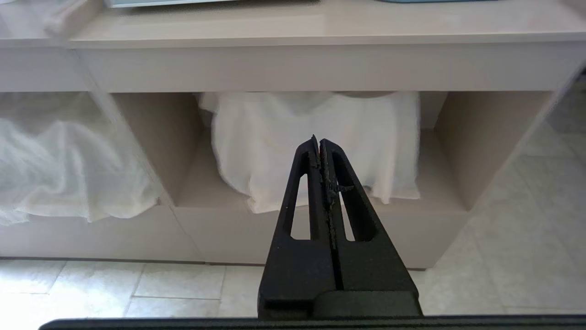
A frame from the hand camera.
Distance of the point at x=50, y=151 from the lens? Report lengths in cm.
79.6

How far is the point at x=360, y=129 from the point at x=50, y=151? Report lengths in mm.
815

